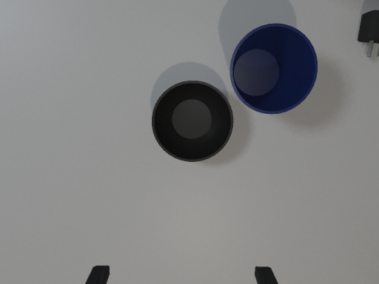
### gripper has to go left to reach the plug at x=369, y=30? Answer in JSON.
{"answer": false}

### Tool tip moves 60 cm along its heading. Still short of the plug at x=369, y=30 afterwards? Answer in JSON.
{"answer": false}

